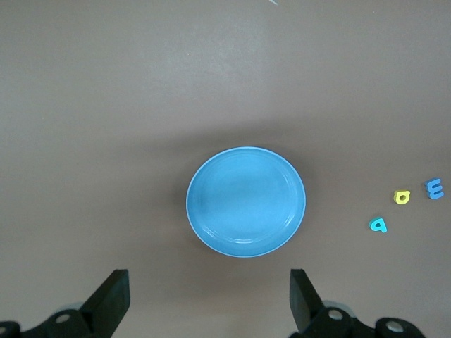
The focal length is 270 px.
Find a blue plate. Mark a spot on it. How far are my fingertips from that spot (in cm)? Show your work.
Where the fingertips would meet: at (210, 275), depth ≈ 16.4 cm
Blue plate: at (246, 193), depth ≈ 46.6 cm
Ahead = object depth - fingertip depth = 46.6 - 16.4 = 30.2 cm
Right of the fingertips ≈ 4.3 cm
Down from the fingertips ≈ -2.5 cm
Straight-line distance = √(ahead² + right² + down²) = √(30.2² + 4.3² + (-2.5)²) = 30.6 cm
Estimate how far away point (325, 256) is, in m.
0.509
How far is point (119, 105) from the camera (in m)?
0.426
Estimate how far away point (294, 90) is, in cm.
43.0
